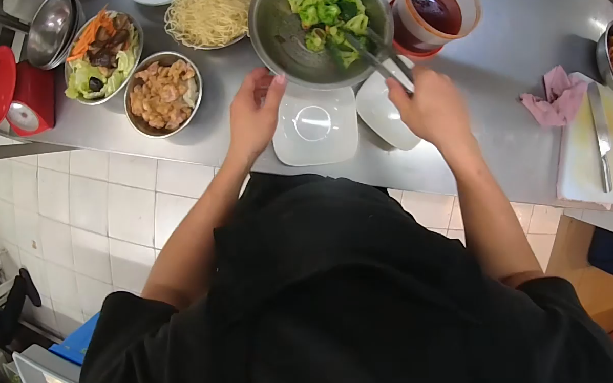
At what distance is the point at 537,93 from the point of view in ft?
1.969

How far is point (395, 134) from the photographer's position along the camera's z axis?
0.543m

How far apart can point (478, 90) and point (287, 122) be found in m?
0.426

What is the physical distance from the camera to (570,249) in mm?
1698

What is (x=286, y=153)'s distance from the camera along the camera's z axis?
1.808 feet

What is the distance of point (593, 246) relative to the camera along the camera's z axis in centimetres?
162.1

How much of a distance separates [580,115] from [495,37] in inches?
13.31

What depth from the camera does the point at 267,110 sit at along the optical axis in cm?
43.2

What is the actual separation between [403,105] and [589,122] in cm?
68.5

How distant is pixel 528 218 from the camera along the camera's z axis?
61.57 inches

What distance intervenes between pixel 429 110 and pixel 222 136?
1.241 feet

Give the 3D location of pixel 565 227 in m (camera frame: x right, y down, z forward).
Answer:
(1.782, 0.296, 1.630)

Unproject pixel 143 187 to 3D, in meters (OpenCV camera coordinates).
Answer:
(-0.829, -0.009, 1.446)

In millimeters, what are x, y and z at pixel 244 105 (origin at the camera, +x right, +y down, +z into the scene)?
(-90, -122, 436)

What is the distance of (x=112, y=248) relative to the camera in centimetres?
148.6

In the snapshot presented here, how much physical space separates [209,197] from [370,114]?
1.020 ft

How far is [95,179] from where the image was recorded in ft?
4.690

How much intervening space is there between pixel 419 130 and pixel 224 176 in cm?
27.1
